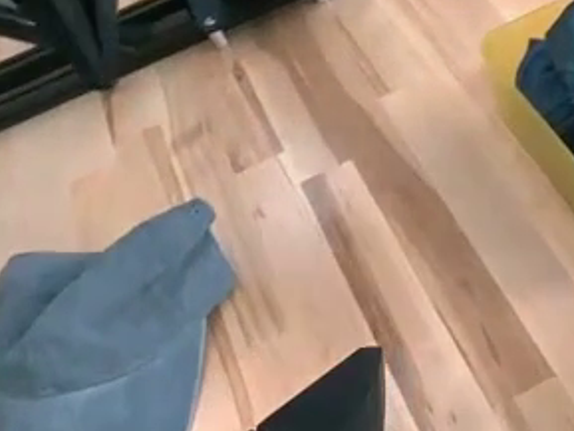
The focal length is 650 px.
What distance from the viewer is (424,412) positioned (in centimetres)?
37.4

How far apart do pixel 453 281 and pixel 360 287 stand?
65 millimetres

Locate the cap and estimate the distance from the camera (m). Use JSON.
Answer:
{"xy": [94, 332], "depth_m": 0.410}

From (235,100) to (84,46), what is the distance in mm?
221

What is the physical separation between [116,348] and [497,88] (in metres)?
0.307

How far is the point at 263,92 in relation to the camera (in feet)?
1.961

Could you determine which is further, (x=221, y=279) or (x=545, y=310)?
(x=221, y=279)

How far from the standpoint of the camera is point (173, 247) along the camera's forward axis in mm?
433

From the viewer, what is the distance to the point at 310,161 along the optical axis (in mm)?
529

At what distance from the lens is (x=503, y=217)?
435 mm

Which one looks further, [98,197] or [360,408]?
[98,197]

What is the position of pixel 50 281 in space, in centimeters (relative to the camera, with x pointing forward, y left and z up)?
(45.3, 14.7, -4.3)

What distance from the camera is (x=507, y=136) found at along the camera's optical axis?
476 millimetres

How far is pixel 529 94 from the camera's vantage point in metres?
0.426

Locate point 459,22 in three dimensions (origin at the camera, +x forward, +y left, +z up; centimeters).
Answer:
(56.8, -15.4, 17.3)

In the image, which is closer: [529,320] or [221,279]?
[529,320]

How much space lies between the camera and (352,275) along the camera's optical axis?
1.478ft

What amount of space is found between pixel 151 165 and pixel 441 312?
0.294 meters
